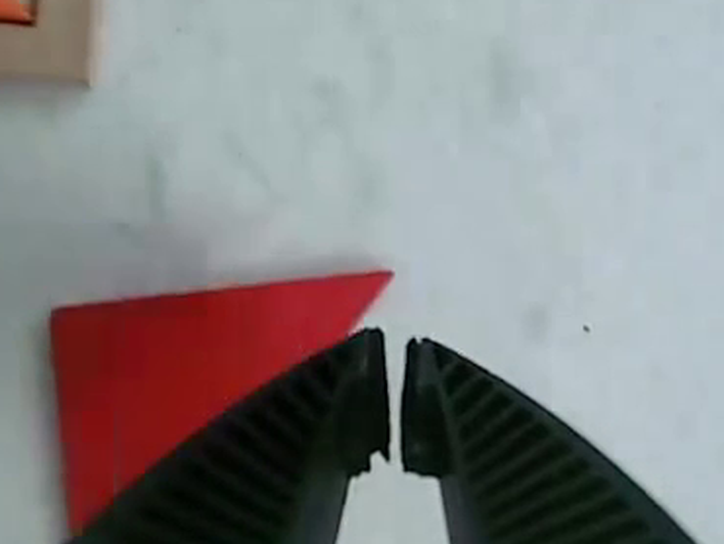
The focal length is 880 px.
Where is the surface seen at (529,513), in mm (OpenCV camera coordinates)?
(17, 25, 92)

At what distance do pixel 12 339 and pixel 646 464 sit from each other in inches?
5.36

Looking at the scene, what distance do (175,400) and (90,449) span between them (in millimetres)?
18

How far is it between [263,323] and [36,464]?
0.05 metres

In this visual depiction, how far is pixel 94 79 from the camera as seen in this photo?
0.19 m

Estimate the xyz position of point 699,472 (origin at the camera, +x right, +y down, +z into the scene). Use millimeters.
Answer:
(75, 45, 194)

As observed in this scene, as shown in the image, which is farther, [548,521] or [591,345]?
[591,345]

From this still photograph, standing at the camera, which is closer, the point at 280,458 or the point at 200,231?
the point at 280,458

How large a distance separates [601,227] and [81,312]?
0.365ft

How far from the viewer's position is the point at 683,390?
19.4 cm

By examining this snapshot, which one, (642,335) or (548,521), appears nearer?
(548,521)

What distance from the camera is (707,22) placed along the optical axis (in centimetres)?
19.7

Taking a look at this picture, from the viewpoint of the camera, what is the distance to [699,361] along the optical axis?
0.638ft

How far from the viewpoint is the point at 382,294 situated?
0.628 ft

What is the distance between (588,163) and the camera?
0.20 metres

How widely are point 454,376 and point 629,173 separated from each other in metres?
0.10

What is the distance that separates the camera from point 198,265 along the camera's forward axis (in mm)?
190

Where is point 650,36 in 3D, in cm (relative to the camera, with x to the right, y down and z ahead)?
(6.6, -5.4, 19.6)

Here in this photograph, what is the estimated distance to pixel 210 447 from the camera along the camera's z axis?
0.348ft

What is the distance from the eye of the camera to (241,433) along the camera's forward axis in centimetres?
10.9

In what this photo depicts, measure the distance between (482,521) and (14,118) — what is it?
0.14 m
